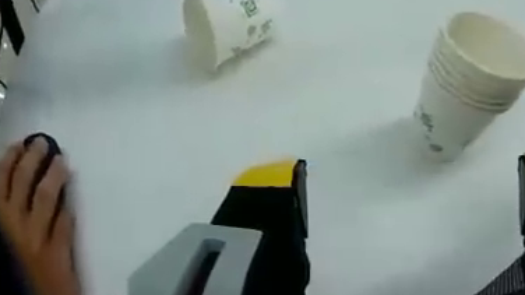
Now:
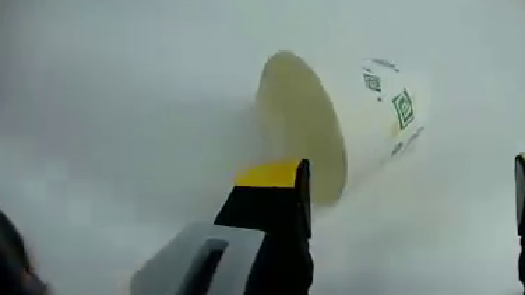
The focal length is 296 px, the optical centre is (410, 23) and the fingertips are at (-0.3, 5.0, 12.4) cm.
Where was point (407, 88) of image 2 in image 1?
out of view
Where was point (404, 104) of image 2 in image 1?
[248, 4]
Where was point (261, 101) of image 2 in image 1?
[187, 29]
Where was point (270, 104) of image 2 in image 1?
[193, 29]
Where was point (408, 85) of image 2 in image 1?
out of view
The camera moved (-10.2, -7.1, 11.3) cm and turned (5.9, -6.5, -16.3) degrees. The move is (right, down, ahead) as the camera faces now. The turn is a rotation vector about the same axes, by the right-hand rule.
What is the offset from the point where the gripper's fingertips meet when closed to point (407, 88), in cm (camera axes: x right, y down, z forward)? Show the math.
Same point in image 1: out of view, so can't triangulate
Depth ≈ 15.9 cm
Right of the camera = (x - centre x) · depth / focal length = (407 - 410) · 15.9 / 296 = -0.2 cm
Down from the camera = (y - centre y) · depth / focal length = (88 - 23) · 15.9 / 296 = 3.5 cm
From the fingertips = (right, down, depth) - fingertips = (-0.2, 3.5, 15.9) - (-0.3, 5.0, 12.4) = (0.1, -1.5, 3.5) cm
Between the fingers? no
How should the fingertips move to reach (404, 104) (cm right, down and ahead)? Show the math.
Same point in image 1: (248, 4)
Lens distortion: too large to triangulate
Depth ≈ 15.0 cm
Right of the camera = (x - centre x) · depth / focal length = (404 - 410) · 15.0 / 296 = -0.3 cm
Down from the camera = (y - centre y) · depth / focal length = (104 - 23) · 15.0 / 296 = 4.1 cm
From the fingertips = (right, down, depth) - fingertips = (-0.3, 4.1, 15.0) - (-0.3, 5.0, 12.4) = (0.0, -0.9, 2.6) cm
Between the fingers? no
